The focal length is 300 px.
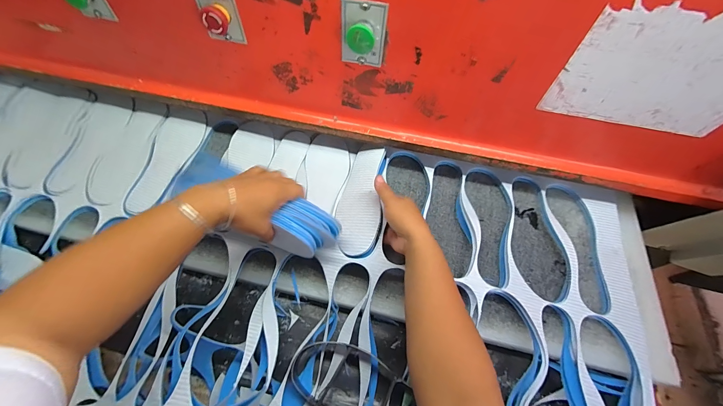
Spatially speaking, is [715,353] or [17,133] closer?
[17,133]

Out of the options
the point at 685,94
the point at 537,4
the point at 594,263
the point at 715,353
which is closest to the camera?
the point at 537,4

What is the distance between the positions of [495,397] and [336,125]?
1.530 feet

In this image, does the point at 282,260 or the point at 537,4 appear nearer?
the point at 537,4

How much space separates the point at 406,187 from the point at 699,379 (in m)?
1.907

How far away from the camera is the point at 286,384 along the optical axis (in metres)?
0.429

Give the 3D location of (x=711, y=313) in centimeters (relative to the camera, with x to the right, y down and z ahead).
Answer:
(155.9, 49.3, 135.2)

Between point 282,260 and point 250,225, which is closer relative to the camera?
point 250,225

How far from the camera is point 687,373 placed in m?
1.473

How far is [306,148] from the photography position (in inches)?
24.27

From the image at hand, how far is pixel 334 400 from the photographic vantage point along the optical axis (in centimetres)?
44.2

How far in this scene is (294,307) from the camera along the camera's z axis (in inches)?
20.37

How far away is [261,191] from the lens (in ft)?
1.303

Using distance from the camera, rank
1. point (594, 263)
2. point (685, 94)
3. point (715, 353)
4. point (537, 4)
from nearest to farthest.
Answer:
point (537, 4) < point (685, 94) < point (594, 263) < point (715, 353)

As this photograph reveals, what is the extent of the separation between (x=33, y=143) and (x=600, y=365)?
1.080m

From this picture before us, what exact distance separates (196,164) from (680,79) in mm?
744

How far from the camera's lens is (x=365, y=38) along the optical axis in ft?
1.323

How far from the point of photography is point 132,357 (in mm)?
400

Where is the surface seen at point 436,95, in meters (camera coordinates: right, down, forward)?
(0.119, -0.172, 0.484)

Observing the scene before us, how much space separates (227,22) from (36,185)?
46.1 centimetres

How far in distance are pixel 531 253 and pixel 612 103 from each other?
0.884 feet

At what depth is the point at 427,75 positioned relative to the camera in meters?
0.455

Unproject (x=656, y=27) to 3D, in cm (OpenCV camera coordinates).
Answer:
(33.2, -19.8, 34.2)
